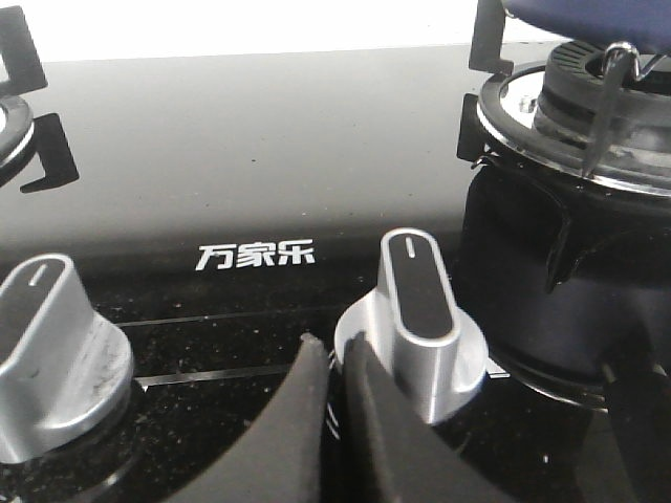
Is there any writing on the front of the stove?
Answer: Yes, there are white Chinese characters on it.
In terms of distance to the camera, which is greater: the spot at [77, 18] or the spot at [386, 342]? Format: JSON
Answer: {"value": "spot at [77, 18]"}
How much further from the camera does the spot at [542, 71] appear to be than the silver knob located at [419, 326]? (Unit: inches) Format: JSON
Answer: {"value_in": 8.6}
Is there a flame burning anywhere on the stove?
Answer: No, no flame can be seen.
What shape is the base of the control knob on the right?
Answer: The base of that knob is round.
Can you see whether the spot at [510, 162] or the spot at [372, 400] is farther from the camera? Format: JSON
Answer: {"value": "spot at [510, 162]"}
